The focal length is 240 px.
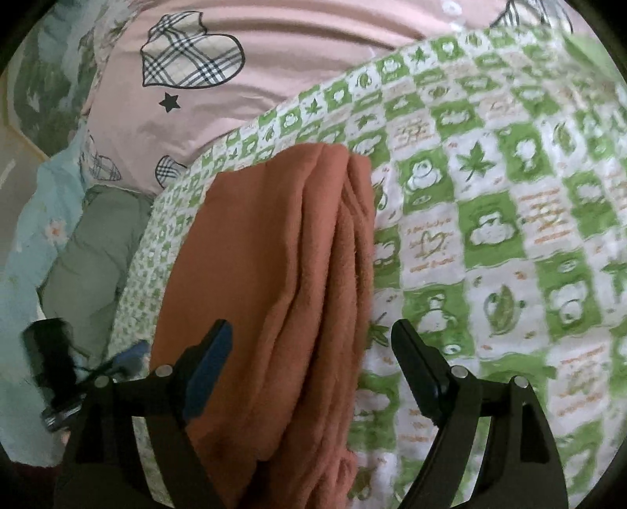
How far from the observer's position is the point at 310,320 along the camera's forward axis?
0.396 ft

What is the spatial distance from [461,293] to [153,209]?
709 mm

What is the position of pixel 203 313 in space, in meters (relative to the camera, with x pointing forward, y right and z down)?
(0.183, -0.089, 0.046)

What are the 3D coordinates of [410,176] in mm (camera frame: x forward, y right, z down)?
(156, 72, -59)

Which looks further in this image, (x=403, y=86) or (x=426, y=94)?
(x=403, y=86)

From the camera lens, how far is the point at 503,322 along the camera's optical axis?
0.290ft

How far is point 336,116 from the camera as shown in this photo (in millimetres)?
249

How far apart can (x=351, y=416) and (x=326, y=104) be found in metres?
0.335

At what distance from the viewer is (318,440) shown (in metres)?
0.092

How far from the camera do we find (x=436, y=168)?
143 mm

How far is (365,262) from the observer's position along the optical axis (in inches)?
5.44

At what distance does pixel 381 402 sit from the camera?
0.108 metres

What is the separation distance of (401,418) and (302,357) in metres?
0.062

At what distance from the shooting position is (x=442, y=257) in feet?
0.414

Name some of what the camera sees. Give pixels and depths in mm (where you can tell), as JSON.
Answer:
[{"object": "grey-green cushion", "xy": [90, 250]}, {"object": "checked blanket", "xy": [489, 219], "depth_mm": 112}]

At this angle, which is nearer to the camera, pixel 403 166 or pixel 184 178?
pixel 403 166

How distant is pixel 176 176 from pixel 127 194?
0.237 m

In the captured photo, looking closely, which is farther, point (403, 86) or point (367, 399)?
point (403, 86)
